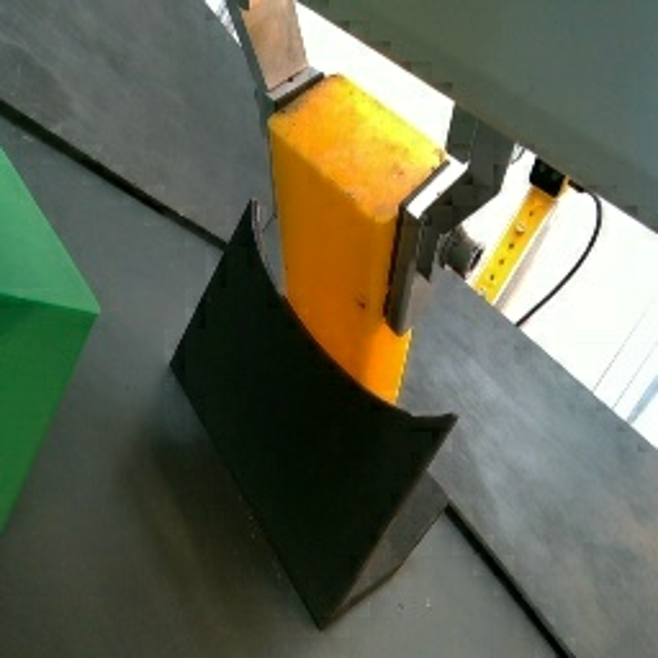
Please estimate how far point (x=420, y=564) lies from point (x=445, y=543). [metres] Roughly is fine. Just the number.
0.06
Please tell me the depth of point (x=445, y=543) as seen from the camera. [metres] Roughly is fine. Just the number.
0.29
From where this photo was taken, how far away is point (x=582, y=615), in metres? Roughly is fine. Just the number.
0.30
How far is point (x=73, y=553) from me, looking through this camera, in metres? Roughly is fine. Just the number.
0.10
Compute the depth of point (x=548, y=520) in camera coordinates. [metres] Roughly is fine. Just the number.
0.34
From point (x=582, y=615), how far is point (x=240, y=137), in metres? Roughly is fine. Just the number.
0.49
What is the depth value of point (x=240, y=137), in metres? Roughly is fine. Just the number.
0.49
